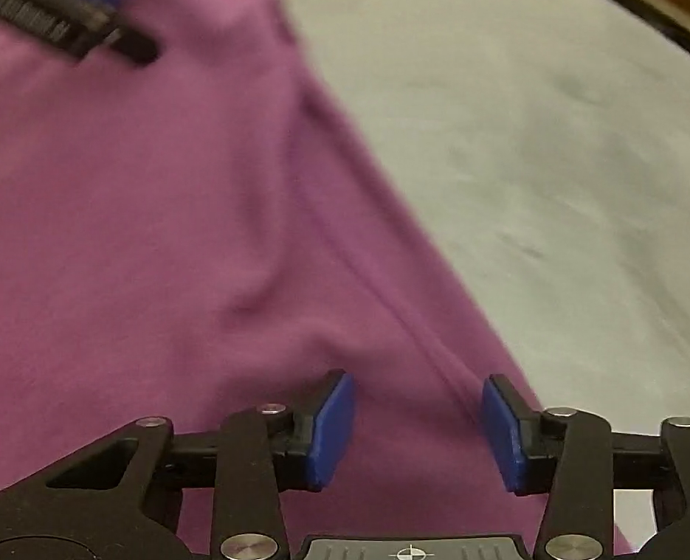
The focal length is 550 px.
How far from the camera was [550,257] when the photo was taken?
0.248m

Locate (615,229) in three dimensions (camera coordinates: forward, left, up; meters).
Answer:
(0.261, -0.140, 0.027)

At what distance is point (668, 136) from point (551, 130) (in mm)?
93

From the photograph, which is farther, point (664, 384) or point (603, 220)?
point (603, 220)

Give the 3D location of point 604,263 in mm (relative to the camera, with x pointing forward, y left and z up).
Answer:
(248, -127, 8)

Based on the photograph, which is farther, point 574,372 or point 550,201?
point 550,201

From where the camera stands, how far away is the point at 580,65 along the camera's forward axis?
1.122ft

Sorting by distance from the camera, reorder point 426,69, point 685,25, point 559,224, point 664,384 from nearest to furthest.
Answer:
1. point 664,384
2. point 559,224
3. point 426,69
4. point 685,25

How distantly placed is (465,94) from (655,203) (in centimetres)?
13.0

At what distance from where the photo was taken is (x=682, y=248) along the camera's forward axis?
258mm

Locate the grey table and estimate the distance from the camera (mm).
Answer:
(628, 168), 287 mm

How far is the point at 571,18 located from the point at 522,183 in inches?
8.45

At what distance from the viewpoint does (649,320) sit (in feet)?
0.758

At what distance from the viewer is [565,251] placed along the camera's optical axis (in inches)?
9.86

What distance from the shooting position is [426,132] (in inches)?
11.33

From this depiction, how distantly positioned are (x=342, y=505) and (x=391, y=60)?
268 millimetres

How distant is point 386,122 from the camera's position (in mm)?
289

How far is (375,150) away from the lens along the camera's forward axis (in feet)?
0.909
